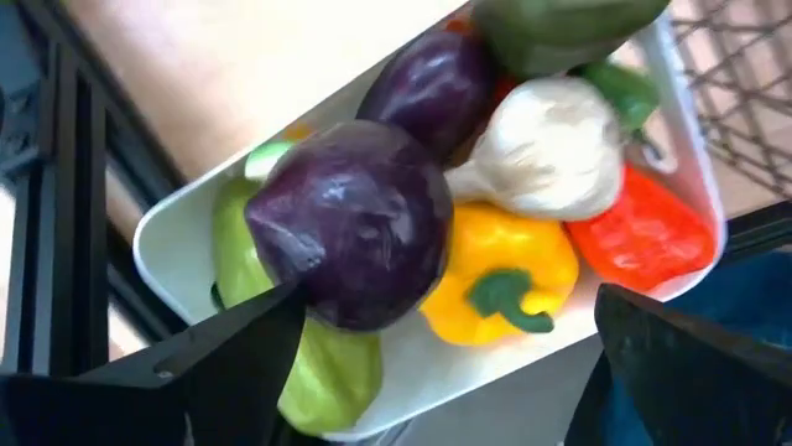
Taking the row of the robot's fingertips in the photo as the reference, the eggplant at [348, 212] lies above it.
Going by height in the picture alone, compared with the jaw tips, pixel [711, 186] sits higher.
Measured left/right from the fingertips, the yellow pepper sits 2.8 cm right.
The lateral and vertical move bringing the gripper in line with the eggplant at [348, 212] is 2.3 cm left and 2.5 cm up.
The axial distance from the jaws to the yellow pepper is 4.3 cm.
